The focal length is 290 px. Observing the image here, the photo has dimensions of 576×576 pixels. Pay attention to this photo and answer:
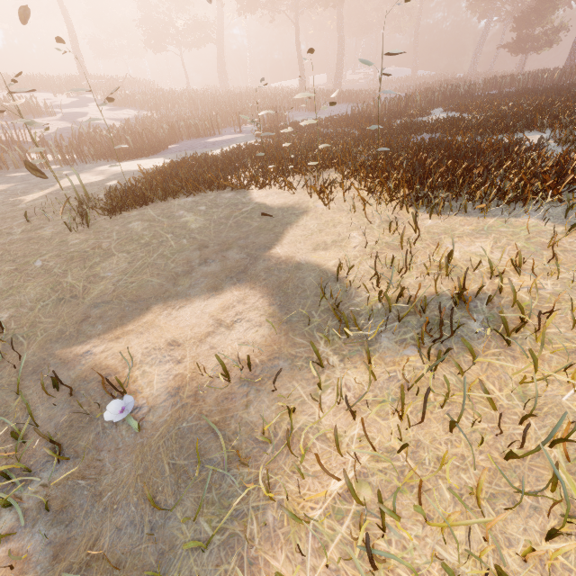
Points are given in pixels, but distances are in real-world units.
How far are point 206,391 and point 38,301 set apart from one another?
123 inches

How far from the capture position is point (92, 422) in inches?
105

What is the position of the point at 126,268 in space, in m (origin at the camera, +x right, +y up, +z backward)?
(-2.56, 0.31, -4.57)

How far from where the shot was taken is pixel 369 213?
196 inches

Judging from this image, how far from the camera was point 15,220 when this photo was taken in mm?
6637

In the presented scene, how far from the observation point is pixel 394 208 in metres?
4.73

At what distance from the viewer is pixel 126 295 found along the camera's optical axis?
4.06m

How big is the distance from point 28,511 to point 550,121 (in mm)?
13547

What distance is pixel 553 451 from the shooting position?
6.01 feet

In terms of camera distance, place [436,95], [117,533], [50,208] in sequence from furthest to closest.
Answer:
[436,95], [50,208], [117,533]

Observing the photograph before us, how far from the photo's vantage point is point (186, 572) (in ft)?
5.75

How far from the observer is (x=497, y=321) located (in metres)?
2.73

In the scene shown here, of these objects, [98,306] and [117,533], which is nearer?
[117,533]

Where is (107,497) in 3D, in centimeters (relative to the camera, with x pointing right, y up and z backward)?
(-138, -160, -221)

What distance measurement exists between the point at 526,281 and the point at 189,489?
372cm

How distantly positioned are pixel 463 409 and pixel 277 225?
13.1ft

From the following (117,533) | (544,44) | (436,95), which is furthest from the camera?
(544,44)

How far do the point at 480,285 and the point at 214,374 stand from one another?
9.61 feet

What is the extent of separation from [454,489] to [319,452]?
88 centimetres

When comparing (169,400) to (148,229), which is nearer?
(169,400)

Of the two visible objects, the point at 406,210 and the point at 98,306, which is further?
the point at 406,210

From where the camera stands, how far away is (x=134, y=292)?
13.5 ft

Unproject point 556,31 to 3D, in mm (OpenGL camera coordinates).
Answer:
(30870, 29422, -33094)
